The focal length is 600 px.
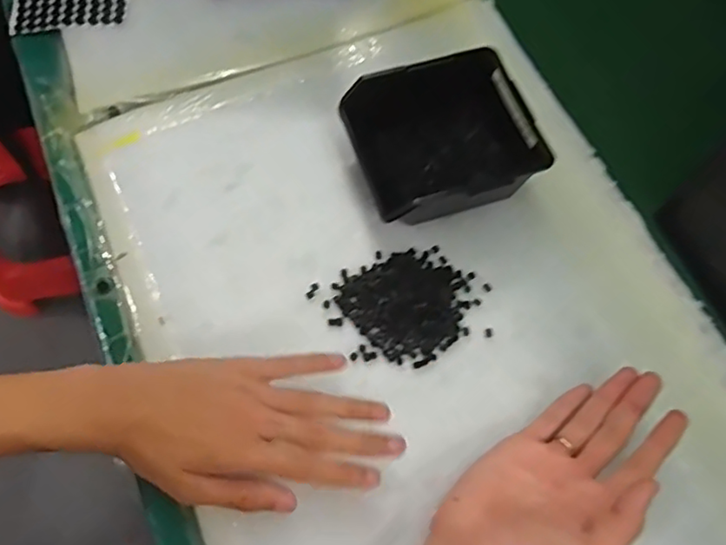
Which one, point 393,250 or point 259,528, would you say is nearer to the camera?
point 259,528

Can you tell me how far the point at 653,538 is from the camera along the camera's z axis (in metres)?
0.394

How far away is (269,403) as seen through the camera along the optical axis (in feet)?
1.205

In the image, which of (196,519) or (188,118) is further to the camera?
(188,118)

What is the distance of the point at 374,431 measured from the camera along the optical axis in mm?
366

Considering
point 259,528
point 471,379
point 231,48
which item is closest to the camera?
point 259,528

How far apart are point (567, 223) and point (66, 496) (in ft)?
3.448

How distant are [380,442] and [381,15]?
409 millimetres

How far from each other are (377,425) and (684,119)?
0.438 meters

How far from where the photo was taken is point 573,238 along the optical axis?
484mm

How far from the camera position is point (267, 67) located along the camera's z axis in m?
0.541

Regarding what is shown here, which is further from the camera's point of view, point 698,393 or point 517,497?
point 698,393

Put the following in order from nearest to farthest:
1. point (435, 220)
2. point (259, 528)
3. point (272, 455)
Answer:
point (272, 455) < point (259, 528) < point (435, 220)

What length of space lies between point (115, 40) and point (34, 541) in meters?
0.947

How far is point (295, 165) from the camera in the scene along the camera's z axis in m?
0.497

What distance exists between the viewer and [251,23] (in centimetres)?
56.2

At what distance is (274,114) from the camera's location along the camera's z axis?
513 mm

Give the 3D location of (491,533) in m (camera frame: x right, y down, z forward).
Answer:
(0.075, 0.152, 0.348)

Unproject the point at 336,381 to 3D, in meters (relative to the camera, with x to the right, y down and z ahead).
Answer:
(-0.019, 0.078, 0.430)

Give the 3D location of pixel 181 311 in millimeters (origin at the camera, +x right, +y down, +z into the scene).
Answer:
(-134, 29, 442)

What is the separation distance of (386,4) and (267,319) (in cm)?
33.7

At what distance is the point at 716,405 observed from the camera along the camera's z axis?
0.428m

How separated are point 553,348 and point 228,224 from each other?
268 millimetres
